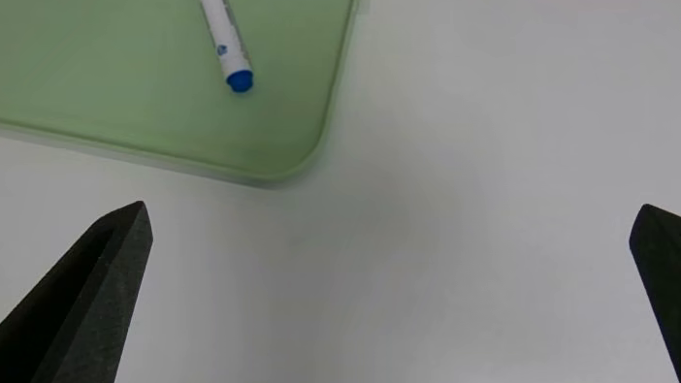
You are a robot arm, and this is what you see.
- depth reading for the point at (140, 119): 0.38 m.
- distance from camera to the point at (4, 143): 0.39 m.
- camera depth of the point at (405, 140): 0.36 m.
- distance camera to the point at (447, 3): 0.38 m.
